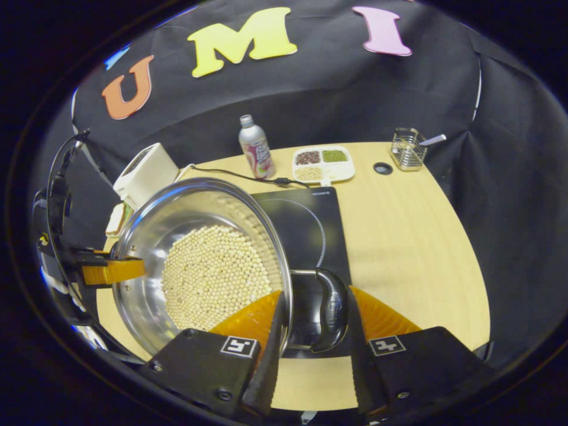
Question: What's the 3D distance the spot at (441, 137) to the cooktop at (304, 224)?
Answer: around 0.37 m

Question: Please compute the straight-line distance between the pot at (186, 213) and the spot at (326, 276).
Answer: around 0.19 m

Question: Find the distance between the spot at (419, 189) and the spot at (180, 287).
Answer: around 0.53 m

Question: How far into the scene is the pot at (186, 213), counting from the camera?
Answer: around 0.23 m

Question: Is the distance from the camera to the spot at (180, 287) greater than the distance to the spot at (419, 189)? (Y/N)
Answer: N

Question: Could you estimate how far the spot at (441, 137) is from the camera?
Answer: around 0.28 m

